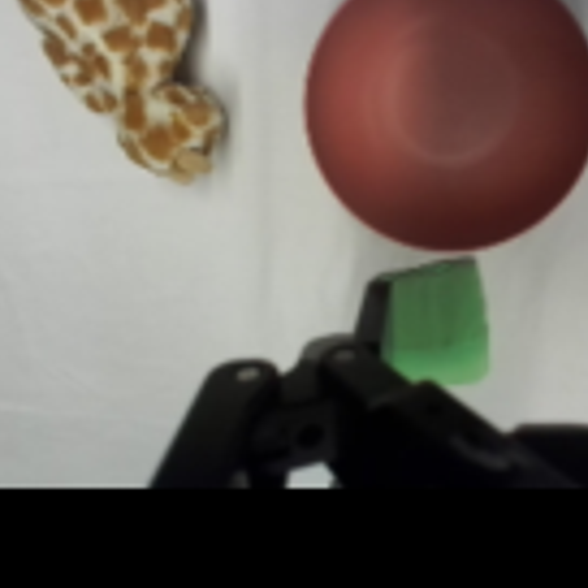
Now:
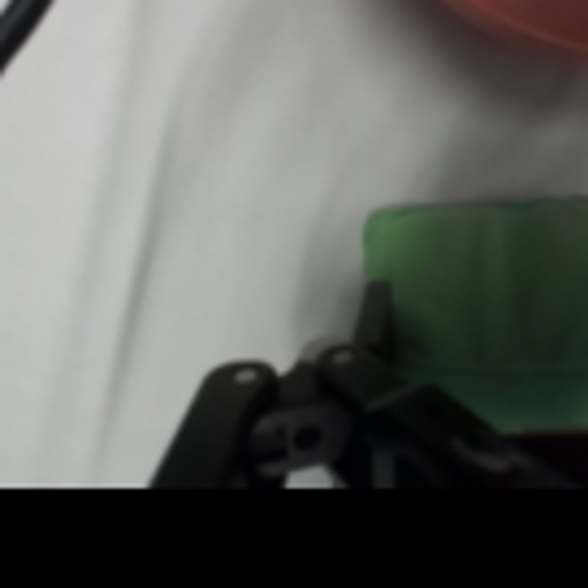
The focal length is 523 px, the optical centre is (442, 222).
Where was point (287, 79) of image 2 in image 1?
[329, 227]
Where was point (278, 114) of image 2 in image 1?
[328, 242]
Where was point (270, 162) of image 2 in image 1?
[329, 262]
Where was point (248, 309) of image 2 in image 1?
[332, 322]
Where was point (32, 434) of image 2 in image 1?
hidden
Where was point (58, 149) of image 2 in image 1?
[236, 269]
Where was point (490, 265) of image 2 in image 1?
[429, 303]
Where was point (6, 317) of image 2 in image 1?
[232, 338]
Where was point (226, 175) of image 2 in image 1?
[311, 270]
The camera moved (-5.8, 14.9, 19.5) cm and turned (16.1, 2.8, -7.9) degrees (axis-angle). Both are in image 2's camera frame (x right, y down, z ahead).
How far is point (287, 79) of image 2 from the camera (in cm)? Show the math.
In image 1: (329, 227)
Lens distortion: small
Without the rotation = (329, 227) rotated by (-16.1, -2.8, 7.9) degrees = (287, 360)
Parallax in y = 360 - 79 = 281 px
Pixels from centre = 360 - 222 = 138 px
Depth = (focal length * move down - pixels from centre * move ahead) / parallax = (523 * 14.9 - 138 * 19.5) / 281 = (7792.7 - 2691) / 281 = 5101.7 / 281 = 18.2 cm
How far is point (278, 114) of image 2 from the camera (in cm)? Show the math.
In image 1: (328, 242)
Lens distortion: small
Without the rotation = (328, 242) rotated by (-16.1, -2.8, 7.9) degrees = (282, 376)
Parallax in y = 376 - 114 = 262 px
Pixels from centre = 376 - 222 = 154 px
Depth = (focal length * move down - pixels from centre * move ahead) / parallax = (523 * 14.9 - 154 * 19.5) / 262 = (7792.7 - 3003) / 262 = 4789.7 / 262 = 18.3 cm
